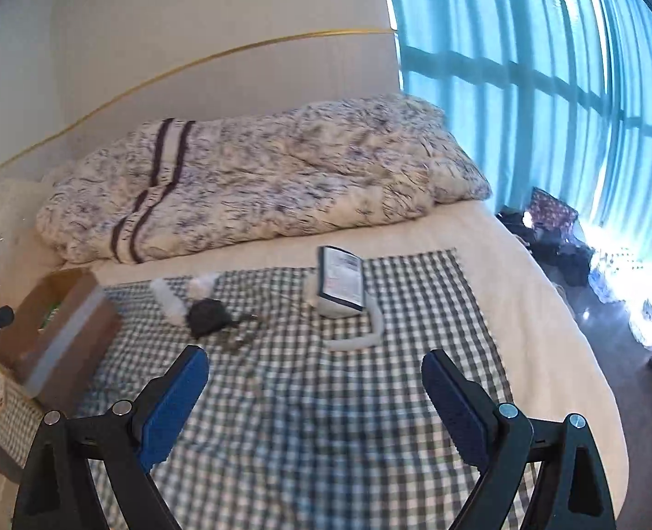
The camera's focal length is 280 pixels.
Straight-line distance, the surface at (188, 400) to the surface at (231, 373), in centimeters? 31.8 cm.
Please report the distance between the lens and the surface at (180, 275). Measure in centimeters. 60.4 cm.
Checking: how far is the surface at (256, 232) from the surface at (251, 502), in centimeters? 54.5 cm.
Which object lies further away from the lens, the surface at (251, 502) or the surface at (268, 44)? The surface at (268, 44).
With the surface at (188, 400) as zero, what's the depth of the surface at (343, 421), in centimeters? 20.9 cm.
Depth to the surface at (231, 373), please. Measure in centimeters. 37.1 cm.
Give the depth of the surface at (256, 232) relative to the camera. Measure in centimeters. 64.1 cm.
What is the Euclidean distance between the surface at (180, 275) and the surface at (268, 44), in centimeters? 111.2 cm.
